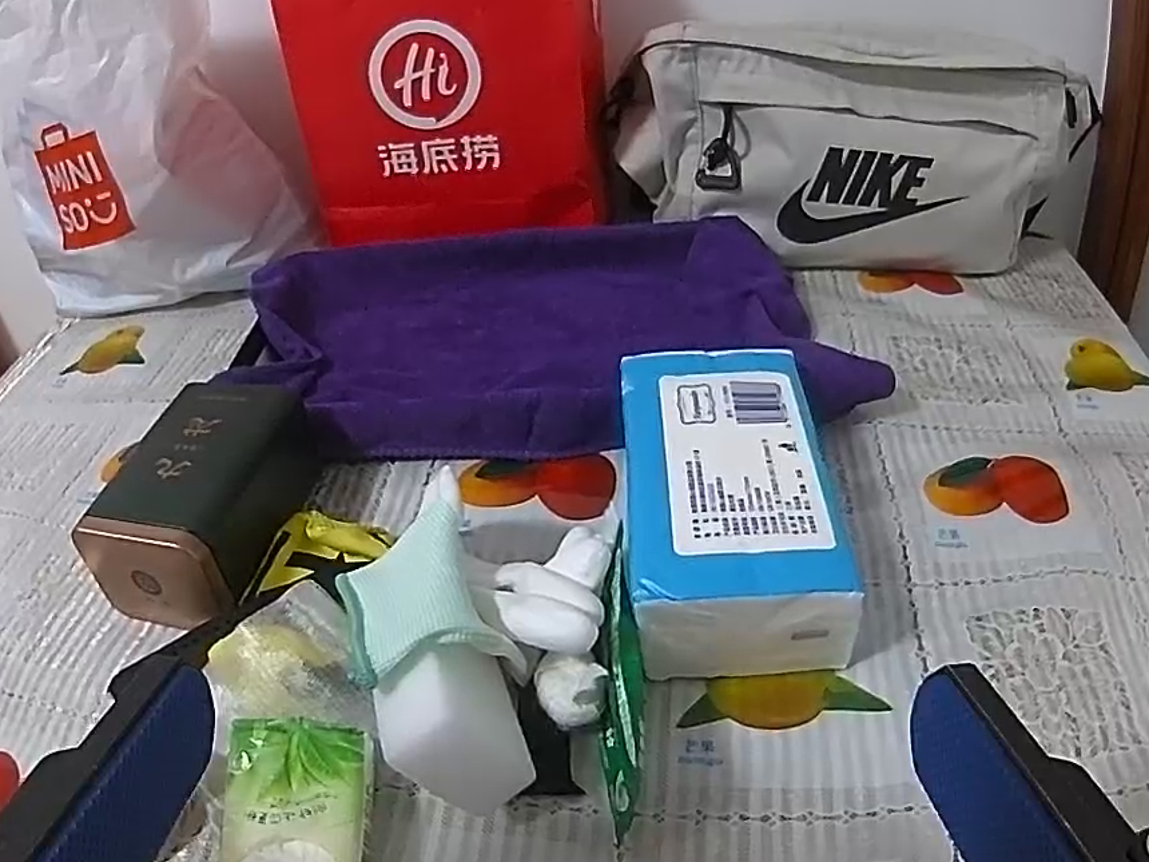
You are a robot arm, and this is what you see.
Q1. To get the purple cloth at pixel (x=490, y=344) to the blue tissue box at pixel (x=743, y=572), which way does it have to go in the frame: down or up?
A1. down

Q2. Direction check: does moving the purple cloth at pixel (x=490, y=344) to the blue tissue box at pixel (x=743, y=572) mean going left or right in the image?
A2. right

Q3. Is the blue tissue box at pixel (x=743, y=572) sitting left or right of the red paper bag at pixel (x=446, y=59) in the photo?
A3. right

